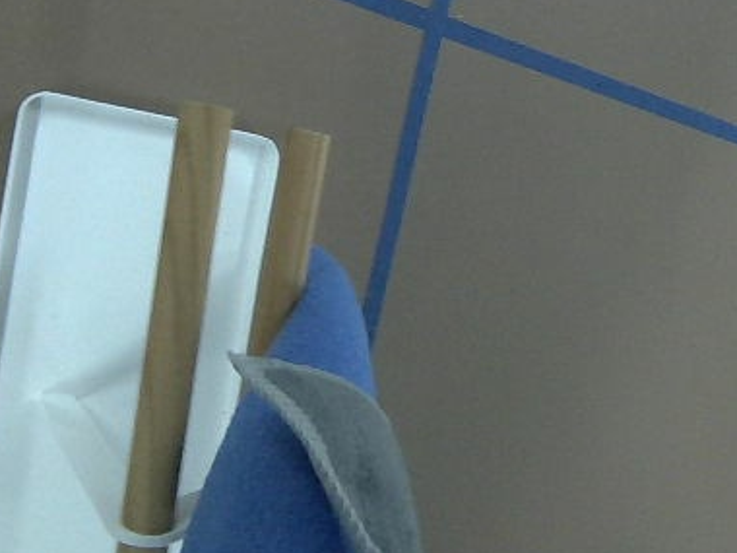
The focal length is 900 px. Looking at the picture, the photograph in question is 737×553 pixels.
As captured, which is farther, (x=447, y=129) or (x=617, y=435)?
(x=617, y=435)

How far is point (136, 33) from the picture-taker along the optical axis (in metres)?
0.357

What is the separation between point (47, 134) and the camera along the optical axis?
1.140ft

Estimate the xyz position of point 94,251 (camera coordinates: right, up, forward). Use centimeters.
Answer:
(-11.1, 1.0, 36.3)

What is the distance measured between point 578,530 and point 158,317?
1.112 feet

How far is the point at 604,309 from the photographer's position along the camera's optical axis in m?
0.495

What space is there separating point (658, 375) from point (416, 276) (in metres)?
0.174

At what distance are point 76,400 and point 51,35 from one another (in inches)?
5.73

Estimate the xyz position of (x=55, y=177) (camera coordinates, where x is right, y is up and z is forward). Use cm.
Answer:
(-12.3, 3.9, 35.2)

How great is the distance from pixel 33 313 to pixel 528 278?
242mm

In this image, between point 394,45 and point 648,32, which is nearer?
point 394,45

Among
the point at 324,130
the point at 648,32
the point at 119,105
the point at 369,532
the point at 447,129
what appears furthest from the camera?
the point at 648,32

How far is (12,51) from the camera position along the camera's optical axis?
0.338 meters

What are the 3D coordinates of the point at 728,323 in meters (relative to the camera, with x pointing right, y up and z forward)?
(0.213, -0.027, 0.541)

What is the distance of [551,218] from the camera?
18.43 inches

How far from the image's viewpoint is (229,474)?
205 mm

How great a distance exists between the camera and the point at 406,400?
44.5 cm

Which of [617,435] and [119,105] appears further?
[617,435]

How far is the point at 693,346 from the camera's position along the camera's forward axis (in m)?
0.530

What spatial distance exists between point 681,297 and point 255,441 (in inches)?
14.72

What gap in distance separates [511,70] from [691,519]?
0.968 feet

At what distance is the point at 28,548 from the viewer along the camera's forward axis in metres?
0.371

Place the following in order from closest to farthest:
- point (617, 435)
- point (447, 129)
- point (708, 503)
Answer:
1. point (447, 129)
2. point (617, 435)
3. point (708, 503)
